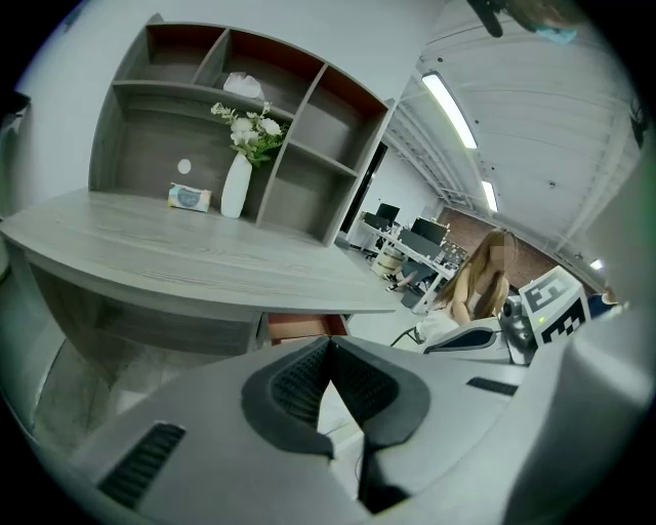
[request] Need depth of point <251, 266> from the camera. Answer in a sentence.
[reply] Looking through the camera, point <251, 266> is about 25.9 cm away.
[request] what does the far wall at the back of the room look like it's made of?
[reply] brick
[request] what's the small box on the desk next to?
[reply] it's next to the white vase with flowers in it.
[request] how far apart the drawer seen at <302, 329> and point <217, 282>
Answer in a sentence.
[reply] The direct distance between the drawer seen at <302, 329> and point <217, 282> works out to 22.5 cm.
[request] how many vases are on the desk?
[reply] just one
[request] Can you tell how far the drawer seen at <302, 329> is from the camera? Answer in a sentence.
[reply] The drawer seen at <302, 329> lies at roughly 34.5 cm from the camera.
[request] How much further away from here is point <207, 182> than point <249, 131>? Answer in a sentence.
[reply] The extra depth of point <207, 182> over point <249, 131> is 9.3 cm.
